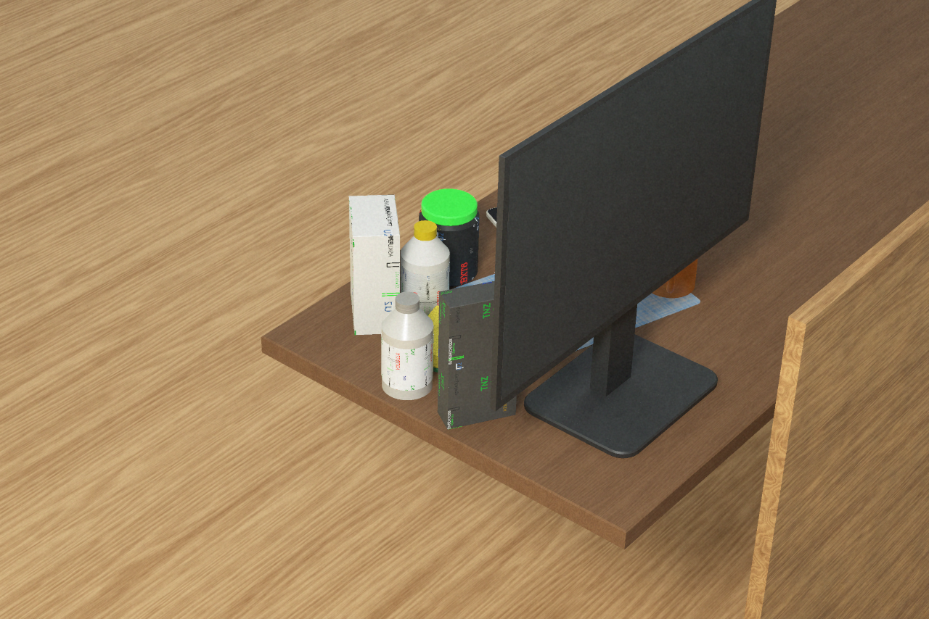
Q1. Along the viewing direction, how far away is the jar at column 455, row 230? Round it. Reply in plain English.
A1. Roughly 2.5 meters.

Q2. What depth does the camera see pixel column 431, row 243 at? Round it. Reply in plain English.
A2. The camera is 2.4 meters from pixel column 431, row 243.

Q3. distance the bottle at column 407, row 349 and the box at column 467, row 356
Round it. Reply in plain English.
A3. I'd say 0.1 meters.

Q4. How far into the scene is the bottle at column 407, row 349, counting from the camera? Round it. Reply in plain English.
A4. The depth is 2.3 meters.

